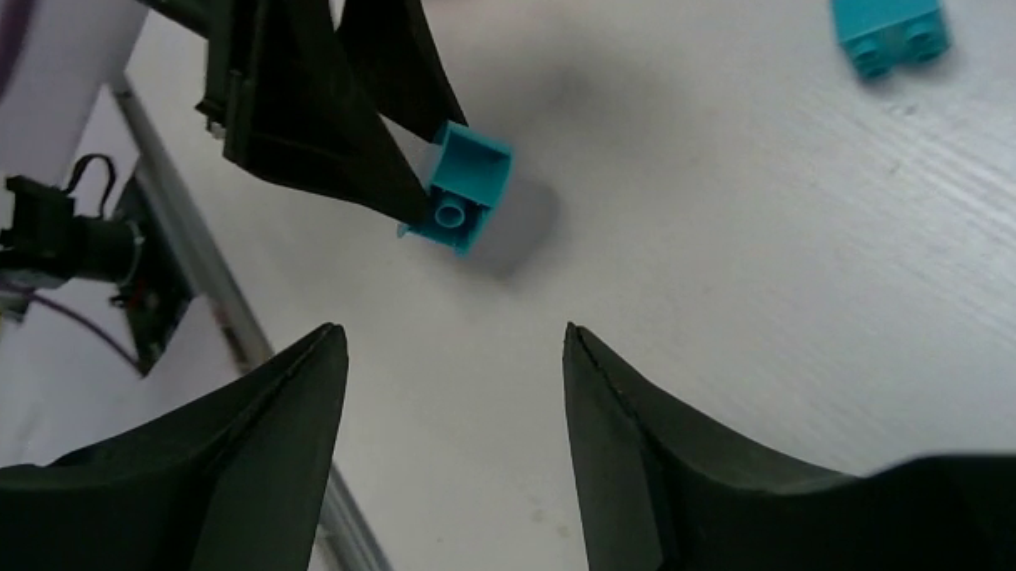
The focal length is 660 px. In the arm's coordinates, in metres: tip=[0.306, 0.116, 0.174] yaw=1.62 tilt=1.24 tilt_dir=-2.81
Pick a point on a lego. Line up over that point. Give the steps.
Lego: pixel (888, 19)
Going straight down, the gripper lands at: (713, 382)
Offset right in the image ≈ 0.084 m
Offset up in the image ≈ 0.114 m
Image right, in the arm's axes = (cos(yaw), sin(yaw)) = (cos(1.62), sin(1.62)) = (-0.049, 0.999)
Image up, in the arm's axes = (-sin(yaw), cos(yaw)) = (-0.999, -0.049)
Move = offset right · image right + offset up · image up = 0.084 · (-0.049, 0.999) + 0.114 · (-0.999, -0.049) = (-0.118, 0.078) m
Goal = tip + move = (0.306, 0.116) + (-0.118, 0.078) = (0.188, 0.194) m
Distance to move = √((-0.118)² + 0.078²) = 0.141 m
Lined up before the move (within 0.02 m)? 0.141 ≥ 0.02, so no
